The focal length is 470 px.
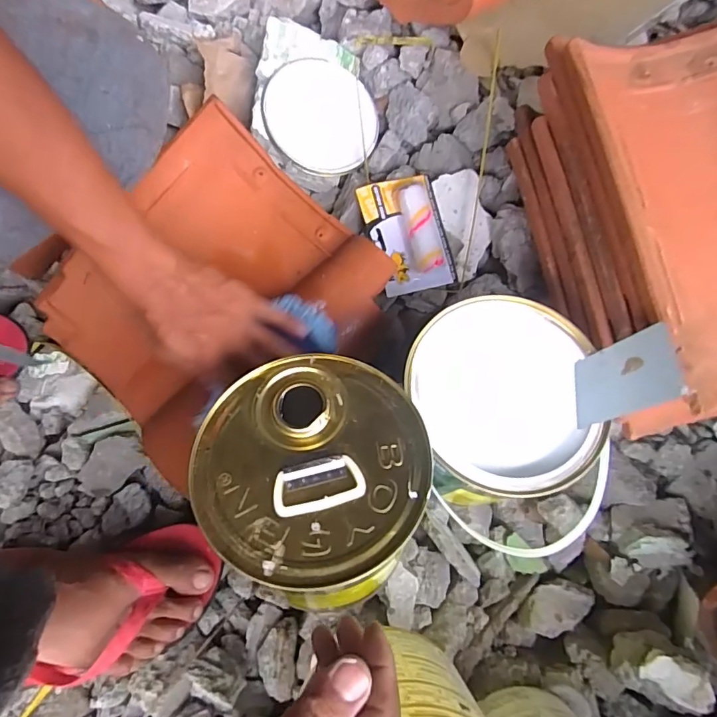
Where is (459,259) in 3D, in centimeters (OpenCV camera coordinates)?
(13.0, -12.8, 60.8)

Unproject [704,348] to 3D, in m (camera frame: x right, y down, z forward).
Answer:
(0.289, -0.009, 0.394)

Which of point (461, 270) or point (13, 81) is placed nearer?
point (13, 81)

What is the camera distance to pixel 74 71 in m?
0.37

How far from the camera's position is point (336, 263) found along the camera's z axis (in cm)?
49.5

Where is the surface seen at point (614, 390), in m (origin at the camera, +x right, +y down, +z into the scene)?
(0.192, 0.024, 0.353)

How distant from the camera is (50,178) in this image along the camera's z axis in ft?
1.04

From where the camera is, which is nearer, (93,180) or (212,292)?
(93,180)

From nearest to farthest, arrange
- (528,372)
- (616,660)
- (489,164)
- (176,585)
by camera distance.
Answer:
(528,372) → (176,585) → (616,660) → (489,164)

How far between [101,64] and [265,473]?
34.6 cm

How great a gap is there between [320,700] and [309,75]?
66.1cm

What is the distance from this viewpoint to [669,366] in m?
0.32

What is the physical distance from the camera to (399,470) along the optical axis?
32.2 cm

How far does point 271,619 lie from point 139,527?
17.4cm

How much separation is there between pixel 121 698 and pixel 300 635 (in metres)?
0.18

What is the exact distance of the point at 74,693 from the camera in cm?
45.5

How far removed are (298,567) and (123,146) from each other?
0.38 m

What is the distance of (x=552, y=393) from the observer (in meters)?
0.39

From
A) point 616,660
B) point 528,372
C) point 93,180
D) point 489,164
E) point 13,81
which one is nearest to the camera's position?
point 13,81

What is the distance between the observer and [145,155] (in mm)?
441

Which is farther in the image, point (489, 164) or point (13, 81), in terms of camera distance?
point (489, 164)

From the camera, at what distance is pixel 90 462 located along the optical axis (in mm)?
526

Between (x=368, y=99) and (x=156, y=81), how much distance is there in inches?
12.11
